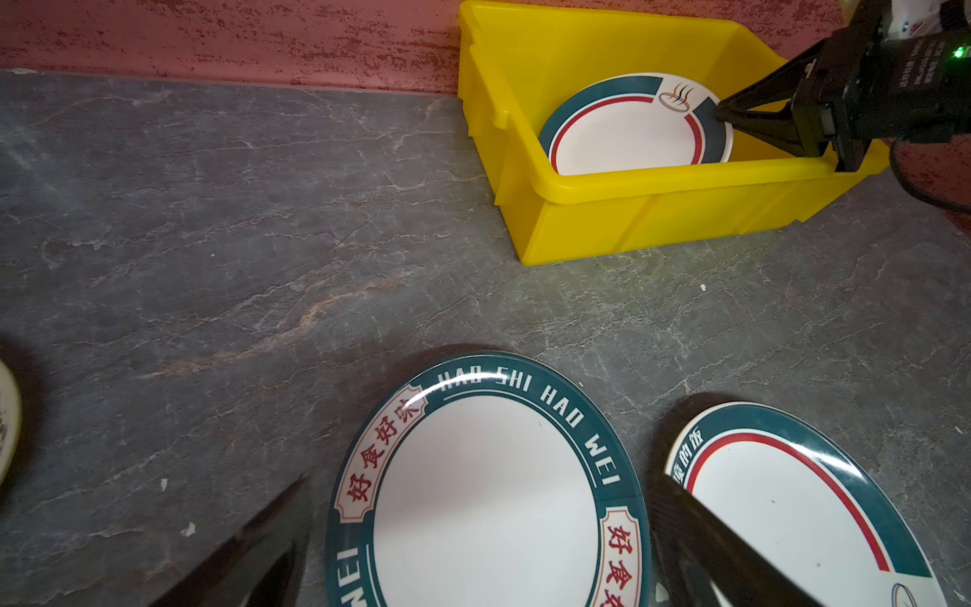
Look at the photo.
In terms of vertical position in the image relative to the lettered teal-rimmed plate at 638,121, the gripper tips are further down.
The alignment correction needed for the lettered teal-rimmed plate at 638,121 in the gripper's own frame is 15.7cm to the right and 8.4cm up.
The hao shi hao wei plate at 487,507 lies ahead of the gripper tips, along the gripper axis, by 6.9cm.
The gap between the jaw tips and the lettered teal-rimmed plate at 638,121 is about 36.4cm.
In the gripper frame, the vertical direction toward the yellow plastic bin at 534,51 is up.
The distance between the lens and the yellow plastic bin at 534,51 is 35.4cm.
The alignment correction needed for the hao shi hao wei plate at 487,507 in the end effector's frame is 0.3cm to the right and 10.8cm down.
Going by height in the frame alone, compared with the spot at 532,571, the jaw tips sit higher.
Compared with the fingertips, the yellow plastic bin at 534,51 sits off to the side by 5.4cm to the right.
